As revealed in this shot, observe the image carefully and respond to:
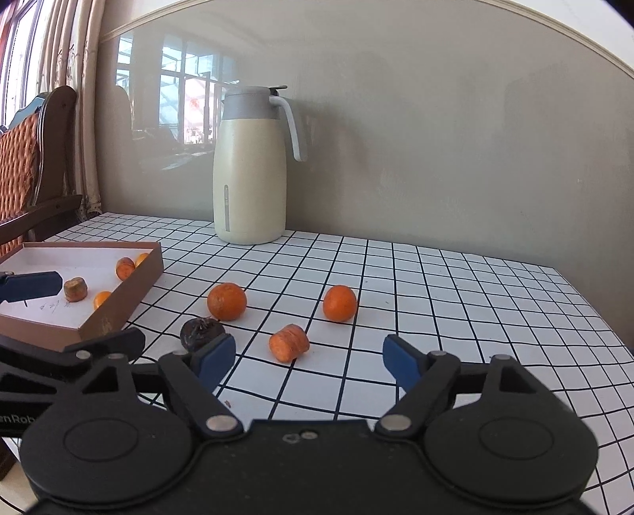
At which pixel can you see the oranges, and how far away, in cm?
(227, 301), 29.6 cm

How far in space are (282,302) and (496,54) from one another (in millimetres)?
607

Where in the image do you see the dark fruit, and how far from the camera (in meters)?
[202, 334], 0.249 meters

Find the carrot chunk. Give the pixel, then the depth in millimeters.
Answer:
[288, 343], 251 millimeters

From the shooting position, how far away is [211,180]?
62.6cm

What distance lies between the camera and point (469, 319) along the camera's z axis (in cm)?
32.6

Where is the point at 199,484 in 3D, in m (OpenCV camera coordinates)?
(-0.019, 0.037, 0.038)

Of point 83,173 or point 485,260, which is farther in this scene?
point 83,173

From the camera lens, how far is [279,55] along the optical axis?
0.480 meters

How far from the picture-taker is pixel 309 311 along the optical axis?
336mm

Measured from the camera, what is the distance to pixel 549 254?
1.633 ft

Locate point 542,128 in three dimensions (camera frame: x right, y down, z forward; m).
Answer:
(0.471, -0.285, 0.404)

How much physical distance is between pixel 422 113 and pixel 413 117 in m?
0.021

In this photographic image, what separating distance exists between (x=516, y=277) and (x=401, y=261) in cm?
22.3

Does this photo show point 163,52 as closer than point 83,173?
Yes

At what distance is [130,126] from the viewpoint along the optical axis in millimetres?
615

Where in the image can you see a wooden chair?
[28, 166]

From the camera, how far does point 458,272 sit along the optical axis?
1.464ft

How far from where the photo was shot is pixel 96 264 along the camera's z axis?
0.385 metres

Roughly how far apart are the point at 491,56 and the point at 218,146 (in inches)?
21.81

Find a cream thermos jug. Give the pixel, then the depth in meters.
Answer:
[252,166], 0.453 meters

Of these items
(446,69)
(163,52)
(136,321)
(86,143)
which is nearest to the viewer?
(136,321)
